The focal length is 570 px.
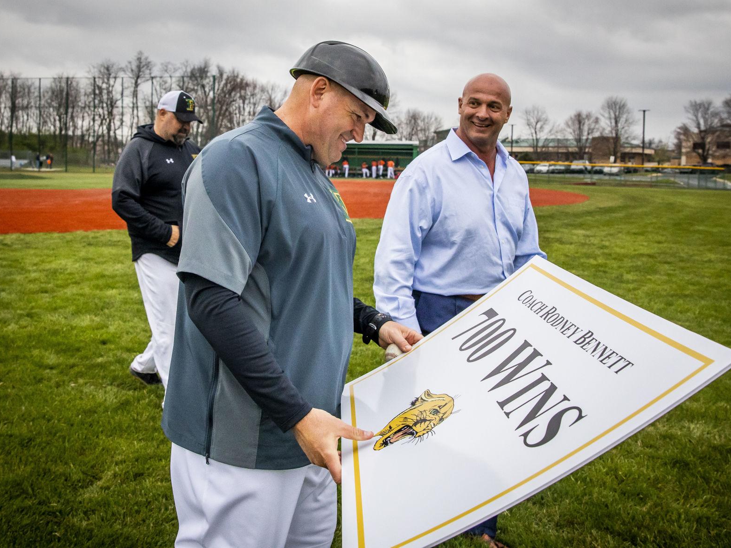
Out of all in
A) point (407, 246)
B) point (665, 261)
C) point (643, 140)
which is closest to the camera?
point (407, 246)

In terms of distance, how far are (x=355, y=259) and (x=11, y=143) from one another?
44.1 meters

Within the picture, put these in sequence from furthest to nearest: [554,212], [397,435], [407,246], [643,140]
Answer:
1. [643,140]
2. [554,212]
3. [407,246]
4. [397,435]

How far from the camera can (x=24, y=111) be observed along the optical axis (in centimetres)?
4952

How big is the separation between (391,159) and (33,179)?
25693 millimetres

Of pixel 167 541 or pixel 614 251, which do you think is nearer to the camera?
pixel 167 541

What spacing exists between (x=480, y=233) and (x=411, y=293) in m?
0.47

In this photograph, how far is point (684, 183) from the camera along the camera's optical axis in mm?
41661

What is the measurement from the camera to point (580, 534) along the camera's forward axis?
3179mm

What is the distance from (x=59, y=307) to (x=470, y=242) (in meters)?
6.40

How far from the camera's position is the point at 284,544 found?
178cm

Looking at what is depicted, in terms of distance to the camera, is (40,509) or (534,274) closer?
(534,274)

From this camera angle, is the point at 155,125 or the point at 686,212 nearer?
the point at 155,125

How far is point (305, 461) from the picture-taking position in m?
1.70

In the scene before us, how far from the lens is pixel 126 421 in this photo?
4373 mm

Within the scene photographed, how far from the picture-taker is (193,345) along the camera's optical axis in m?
1.61

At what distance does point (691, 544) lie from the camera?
10.1ft

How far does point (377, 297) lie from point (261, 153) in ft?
4.57

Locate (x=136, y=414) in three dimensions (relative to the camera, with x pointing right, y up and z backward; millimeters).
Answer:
(-1789, -1102, -4513)

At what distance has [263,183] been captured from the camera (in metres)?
1.46

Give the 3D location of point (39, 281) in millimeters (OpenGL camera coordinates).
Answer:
(-4948, -113, -8813)

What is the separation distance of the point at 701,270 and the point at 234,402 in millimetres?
11847

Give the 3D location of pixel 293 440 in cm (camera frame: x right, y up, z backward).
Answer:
(-21, -48, -165)
